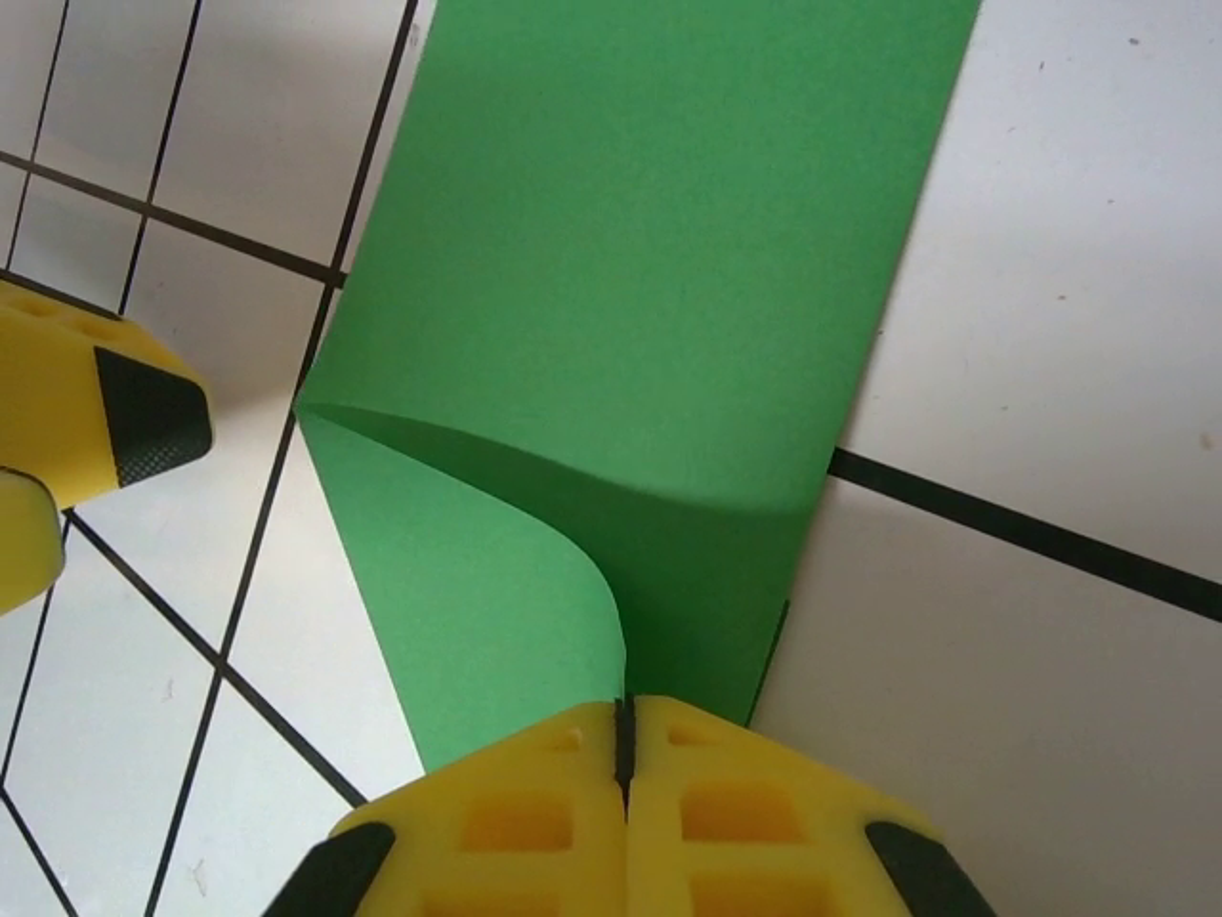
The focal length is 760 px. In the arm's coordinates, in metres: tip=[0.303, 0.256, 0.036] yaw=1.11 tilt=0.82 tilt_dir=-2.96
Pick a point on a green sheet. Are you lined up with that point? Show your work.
Green sheet: pixel (575, 402)
Going straight down, the gripper lands at: (712, 716)
Offset right in the picture ≈ -0.022 m
Offset up in the picture ≈ 0.051 m
Picture right, in the arm's axes = (cos(yaw), sin(yaw)) = (cos(1.11), sin(1.11)) = (0.445, 0.896)
Picture up, in the arm's axes = (-sin(yaw), cos(yaw)) = (-0.896, 0.445)
Move = offset right × picture right + offset up × picture up = -0.022 × (0.445, 0.896) + 0.051 × (-0.896, 0.445) = (-0.055, 0.003) m
Target = tip + move = (0.303, 0.256) + (-0.055, 0.003) = (0.248, 0.259) m
Length of the move = √((-0.055)² + 0.003²) = 0.055 m
Lined up (within 0.02 m)? 0.055 ≥ 0.02, so no
